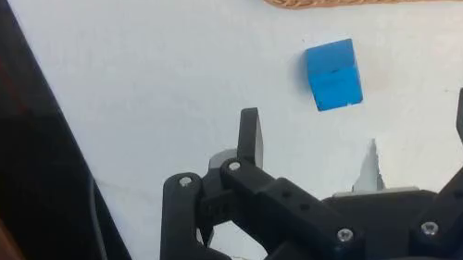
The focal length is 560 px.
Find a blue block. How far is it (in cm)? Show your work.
Position in the image: (332, 72)
Endpoints: (326, 44), (340, 107)
Apparent span = √((340 - 326)² + (107 - 44)²) = 65 px
Actual span ≈ 6.7 cm
Depth = focal length × actual span / apparent span = 560 × 6.7 / 65 = 57.7 cm
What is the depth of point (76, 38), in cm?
60.5
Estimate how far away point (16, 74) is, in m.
1.475
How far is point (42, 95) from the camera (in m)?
1.520
